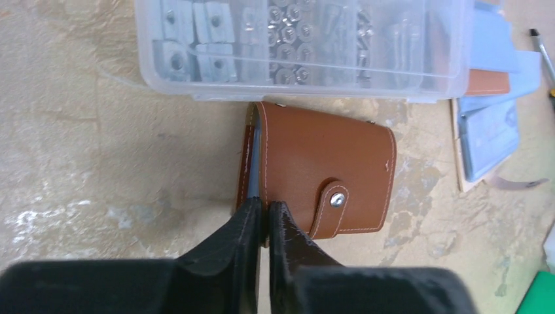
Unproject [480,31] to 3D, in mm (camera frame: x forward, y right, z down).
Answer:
(229, 164, -104)

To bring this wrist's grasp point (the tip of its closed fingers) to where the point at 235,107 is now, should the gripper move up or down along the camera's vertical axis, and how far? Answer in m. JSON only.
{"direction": "up", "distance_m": 0.053}

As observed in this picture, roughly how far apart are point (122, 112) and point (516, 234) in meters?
0.464

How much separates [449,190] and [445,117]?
0.073 meters

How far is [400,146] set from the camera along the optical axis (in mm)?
231

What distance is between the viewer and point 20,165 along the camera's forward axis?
0.116m

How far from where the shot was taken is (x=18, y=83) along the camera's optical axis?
0.113 metres

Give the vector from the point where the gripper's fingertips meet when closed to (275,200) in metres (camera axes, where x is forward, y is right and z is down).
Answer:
(0.001, 0.005, -0.002)

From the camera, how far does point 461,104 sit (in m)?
0.255

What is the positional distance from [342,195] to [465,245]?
22.5 cm

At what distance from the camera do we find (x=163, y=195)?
0.145m

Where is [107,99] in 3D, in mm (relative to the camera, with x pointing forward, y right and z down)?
(128, -80, -27)

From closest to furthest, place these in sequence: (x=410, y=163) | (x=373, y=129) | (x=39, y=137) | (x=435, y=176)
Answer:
1. (x=39, y=137)
2. (x=373, y=129)
3. (x=410, y=163)
4. (x=435, y=176)

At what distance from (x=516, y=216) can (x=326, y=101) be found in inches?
13.22

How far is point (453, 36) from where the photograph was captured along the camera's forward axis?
0.193 meters

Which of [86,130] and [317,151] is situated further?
[317,151]

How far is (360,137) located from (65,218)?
161 mm

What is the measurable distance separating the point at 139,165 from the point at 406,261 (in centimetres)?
23.4

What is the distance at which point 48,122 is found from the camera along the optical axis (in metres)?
0.119

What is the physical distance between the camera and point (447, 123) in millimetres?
261

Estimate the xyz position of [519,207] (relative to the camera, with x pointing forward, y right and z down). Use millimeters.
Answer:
(359, 307, 63)

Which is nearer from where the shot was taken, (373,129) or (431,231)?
(373,129)

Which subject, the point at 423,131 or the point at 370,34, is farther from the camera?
the point at 423,131

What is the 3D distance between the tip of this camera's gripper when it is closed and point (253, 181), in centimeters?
1.6

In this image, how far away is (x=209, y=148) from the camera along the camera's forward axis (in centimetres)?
15.4

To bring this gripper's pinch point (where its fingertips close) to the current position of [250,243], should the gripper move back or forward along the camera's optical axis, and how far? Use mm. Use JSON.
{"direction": "back", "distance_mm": 63}

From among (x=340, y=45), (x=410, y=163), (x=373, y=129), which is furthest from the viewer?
(x=410, y=163)
